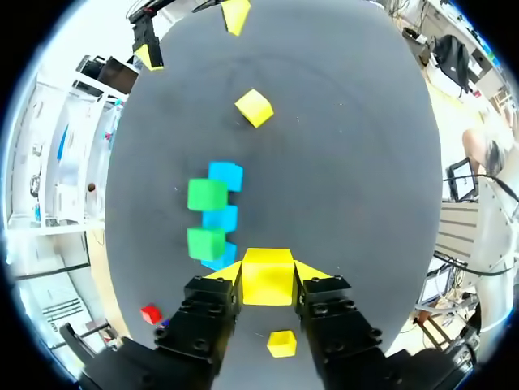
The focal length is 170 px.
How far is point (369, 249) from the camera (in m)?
0.173
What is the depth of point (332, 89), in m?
0.185
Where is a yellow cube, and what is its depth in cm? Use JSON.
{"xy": [255, 107], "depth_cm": 17.5}
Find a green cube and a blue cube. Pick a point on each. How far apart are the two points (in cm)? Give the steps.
Green cube: at (206, 192), depth ≈ 15.3 cm
Blue cube: at (228, 257), depth ≈ 19.1 cm
Difference in the image plane ≈ 7.6 cm
Depth difference = 19.1 − 15.3 = 3.8 cm
Straight-line distance = √(difference in the image plane² + depth difference²) = √(7.6² + 3.8²) = 8.5 cm
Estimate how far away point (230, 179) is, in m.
0.181
